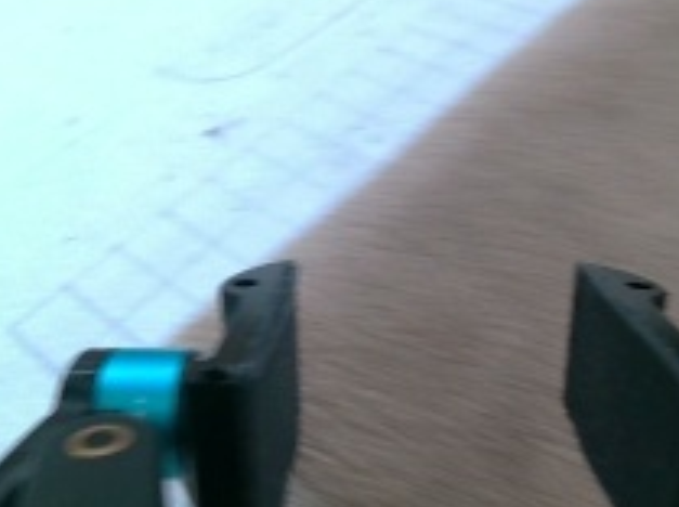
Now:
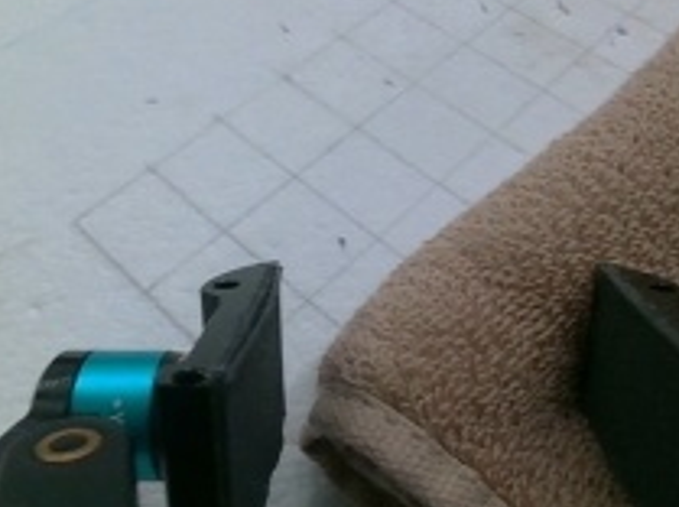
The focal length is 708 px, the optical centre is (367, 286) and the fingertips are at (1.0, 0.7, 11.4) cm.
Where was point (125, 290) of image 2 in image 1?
[44, 372]
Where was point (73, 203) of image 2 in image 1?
[10, 315]
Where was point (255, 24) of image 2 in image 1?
[146, 176]
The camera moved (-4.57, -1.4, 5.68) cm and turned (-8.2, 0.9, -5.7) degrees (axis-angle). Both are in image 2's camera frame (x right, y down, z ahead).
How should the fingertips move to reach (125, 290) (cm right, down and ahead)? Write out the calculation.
Same point in image 1: (44, 372)
Lens distortion: small
Corrected for the turn = (44, 372) rotated by (8.2, -0.9, 5.7) degrees = (30, 238)
Disparity in x = 30 - 125 = -95 px
Pixels from centre = 30 - 367 = -337 px
Depth = (focal length · move right - pixels from centre · move ahead) / disparity = (708 · (-4.57) - (-337) · 5.68) / (-95) = (-3235.56 - (-1914.16)) / (-95) = -1321.4 / (-95) = 13.9 cm
Right of the camera = (x - centre x) · depth / focal length = (125 - 367) · 13.9 / 708 = -4.8 cm
Down from the camera = (y - centre y) · depth / focal length = (290 - 286) · 13.9 / 708 = 0.1 cm
Offset = (right, down, depth) - fingertips = (-4.8, 0.1, 13.9) - (1.0, 0.7, 11.4) = (-5.8, -0.6, 2.5) cm
Is that point where the fingertips would close? no
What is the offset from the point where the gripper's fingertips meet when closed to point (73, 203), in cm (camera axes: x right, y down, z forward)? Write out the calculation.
Same point in image 1: (10, 315)
Lens distortion: small
Corrected for the turn = (10, 315) rotated by (8.2, -0.9, 5.7) degrees = (-3, 177)
Disparity in x = -3 - 73 = -76 px
Pixels from centre = -3 - 367 = -370 px
Depth = (focal length · move right - pixels from centre · move ahead) / disparity = (708 · (-4.57) - (-370) · 5.68) / (-76) = (-3235.56 - (-2101.6)) / (-76) = -1133.96 / (-76) = 14.9 cm
Right of the camera = (x - centre x) · depth / focal length = (73 - 367) · 14.9 / 708 = -6.2 cm
Down from the camera = (y - centre y) · depth / focal length = (203 - 286) · 14.9 / 708 = -1.7 cm
Offset = (right, down, depth) - fingertips = (-6.2, -1.7, 14.9) - (1.0, 0.7, 11.4) = (-7.2, -2.4, 3.5) cm
Is that point where the fingertips would close? no
